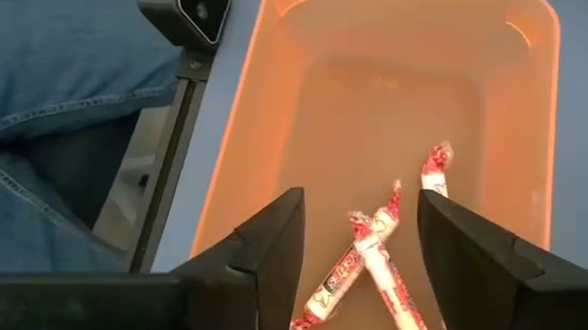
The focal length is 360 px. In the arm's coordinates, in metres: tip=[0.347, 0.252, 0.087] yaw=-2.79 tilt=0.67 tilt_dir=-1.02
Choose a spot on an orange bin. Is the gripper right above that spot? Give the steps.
Orange bin: pixel (274, 105)
Where the gripper would land: (377, 218)
Gap right in the picture ≈ -0.051 m
Gap up in the picture ≈ 0.057 m
Picture right, in the arm's axes = (cos(yaw), sin(yaw)) = (cos(-2.79), sin(-2.79)) = (-0.939, -0.344)
Picture up, in the arm's axes = (-sin(yaw), cos(yaw)) = (0.344, -0.939)
Move = gap right · picture right + gap up · picture up = -0.051 · (-0.939, -0.344) + 0.057 · (0.344, -0.939) = (0.067, -0.036) m
Goal = tip + move = (0.347, 0.252) + (0.067, -0.036) = (0.414, 0.216) m
Distance to move = √(0.067² + (-0.036)²) = 0.076 m
Lined up (within 0.02 m)? 0.076 ≥ 0.02, so no
